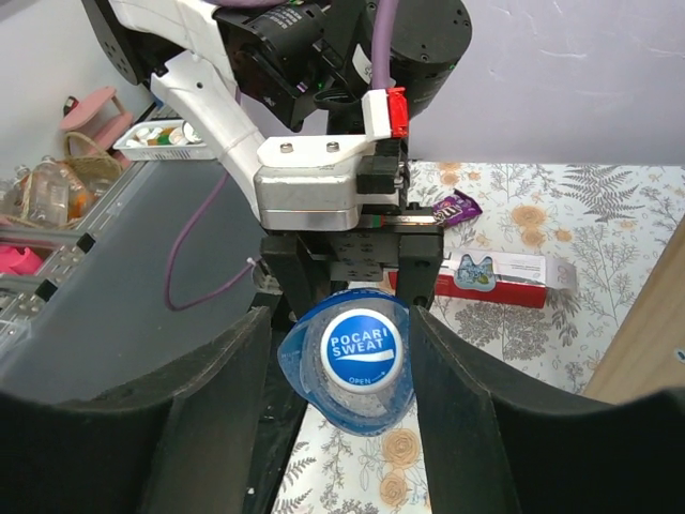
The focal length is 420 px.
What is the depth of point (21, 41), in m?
2.056
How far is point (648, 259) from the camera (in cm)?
51.2
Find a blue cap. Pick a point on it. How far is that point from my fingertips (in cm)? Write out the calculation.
Where the fingertips would meet: at (338, 315), depth ≈ 14.9 cm
Blue cap: at (362, 348), depth ≈ 14.6 cm
Forward = object depth - fingertip depth = 14.6 - 14.9 = -0.3 cm
Right of the fingertips ≈ 0.8 cm
Down from the fingertips ≈ 1.1 cm
Distance = √(forward² + right² + down²) = √((-0.3)² + 0.8² + 1.1²) = 1.4 cm
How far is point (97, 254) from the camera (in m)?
0.755
